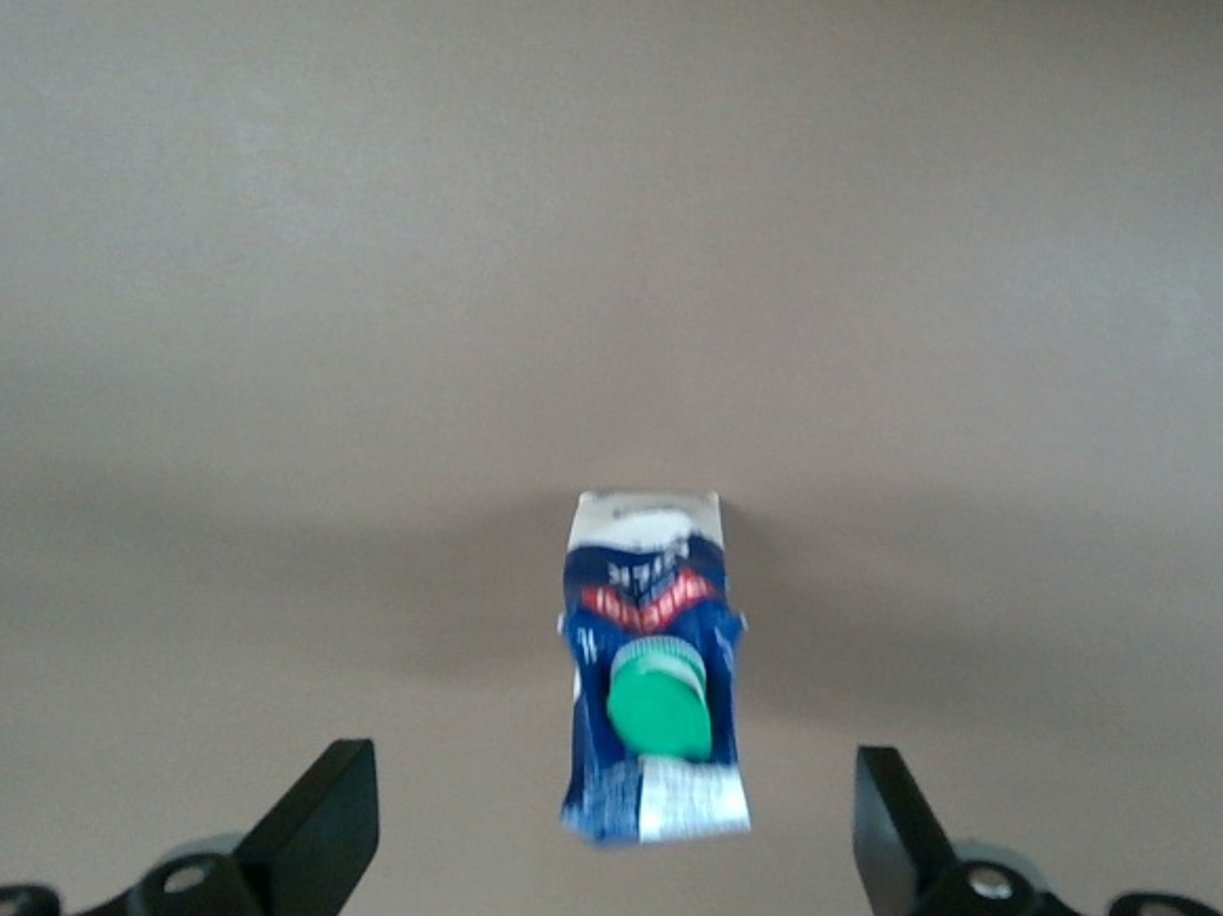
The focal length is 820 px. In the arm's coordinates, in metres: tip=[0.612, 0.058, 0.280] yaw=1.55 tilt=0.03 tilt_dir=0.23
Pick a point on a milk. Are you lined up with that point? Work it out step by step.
Milk: at (654, 656)
Going straight down, the gripper lands at: (642, 565)
Offset right in the image ≈ 0.005 m
Offset up in the image ≈ -0.013 m
Image right, in the arm's axes = (cos(yaw), sin(yaw)) = (cos(1.55), sin(1.55)) = (0.021, 1.000)
Image up, in the arm's axes = (-sin(yaw), cos(yaw)) = (-1.000, 0.021)
Move = offset right × image right + offset up × image up = 0.005 × (0.021, 1.000) + (-0.013) × (-1.000, 0.021) = (0.013, 0.005) m
Goal = tip + move = (0.612, 0.058) + (0.013, 0.005) = (0.625, 0.063) m
Length of the move = √(0.013² + 0.005²) = 0.014 m
Lined up (within 0.02 m)? 0.014 < 0.02, so yes
